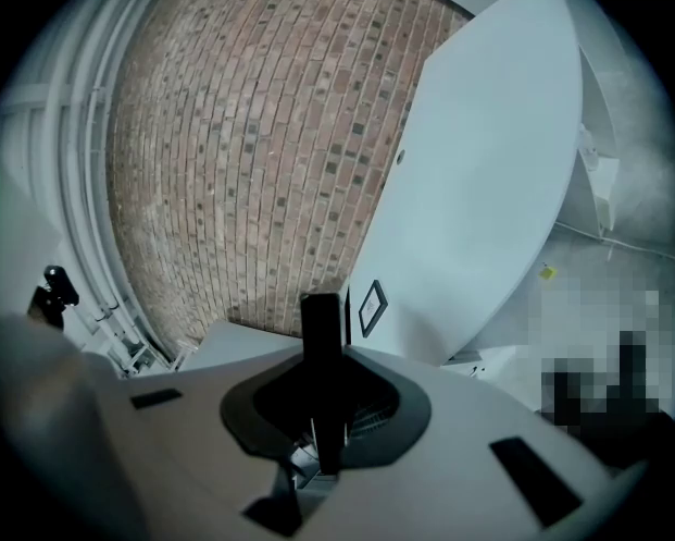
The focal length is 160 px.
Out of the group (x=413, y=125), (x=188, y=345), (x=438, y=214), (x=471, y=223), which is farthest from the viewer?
(x=188, y=345)

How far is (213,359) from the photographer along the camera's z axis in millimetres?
708

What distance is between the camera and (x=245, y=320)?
1037 millimetres

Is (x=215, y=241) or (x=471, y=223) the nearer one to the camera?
(x=471, y=223)

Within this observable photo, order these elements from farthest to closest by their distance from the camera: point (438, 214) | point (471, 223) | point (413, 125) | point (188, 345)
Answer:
point (188, 345), point (413, 125), point (438, 214), point (471, 223)

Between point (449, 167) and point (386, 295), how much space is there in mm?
352

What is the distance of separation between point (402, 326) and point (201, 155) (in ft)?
3.31

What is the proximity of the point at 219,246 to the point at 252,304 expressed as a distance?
0.41m

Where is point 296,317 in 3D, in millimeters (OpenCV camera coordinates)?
(-266, 302, 1021)

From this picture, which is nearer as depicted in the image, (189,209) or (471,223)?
(471,223)

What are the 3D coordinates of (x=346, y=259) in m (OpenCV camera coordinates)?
(0.044, -0.055, 0.820)

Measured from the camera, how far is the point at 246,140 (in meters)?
0.52

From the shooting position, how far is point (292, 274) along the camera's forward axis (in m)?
0.86

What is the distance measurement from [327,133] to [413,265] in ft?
1.93

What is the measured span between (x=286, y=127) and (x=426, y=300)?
29.67 inches

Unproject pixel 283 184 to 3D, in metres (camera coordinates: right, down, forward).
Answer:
(-0.228, -0.362, 0.625)

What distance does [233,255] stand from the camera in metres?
0.78

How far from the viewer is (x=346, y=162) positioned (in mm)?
592

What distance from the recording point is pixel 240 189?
2.034 ft

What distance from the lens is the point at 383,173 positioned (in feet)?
2.02

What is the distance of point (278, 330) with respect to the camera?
1.09 metres

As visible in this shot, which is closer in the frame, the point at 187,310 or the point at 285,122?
the point at 285,122

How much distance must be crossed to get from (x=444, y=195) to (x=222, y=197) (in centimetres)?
84.5
